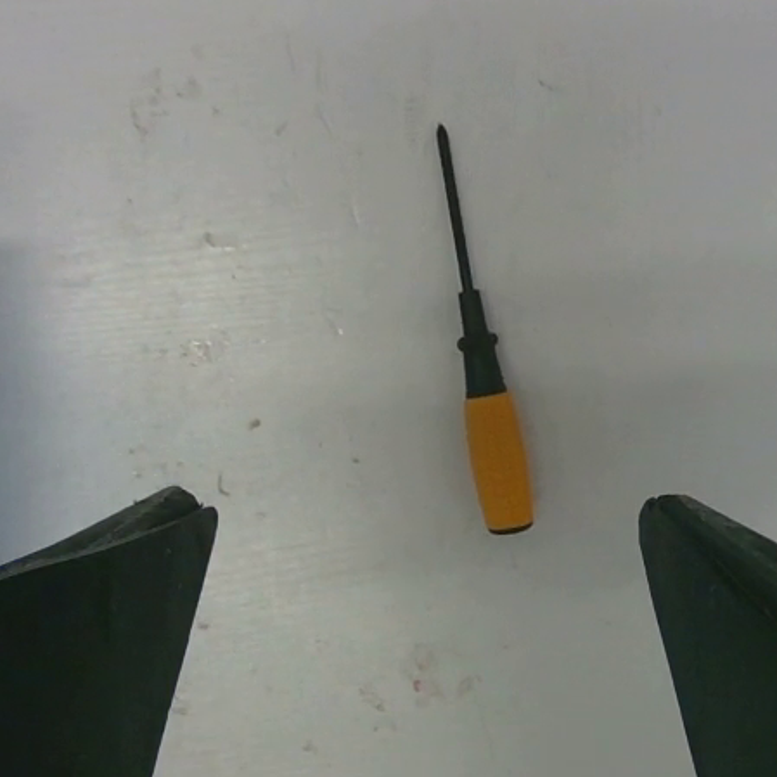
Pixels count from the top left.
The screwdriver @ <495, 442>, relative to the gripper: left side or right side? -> right
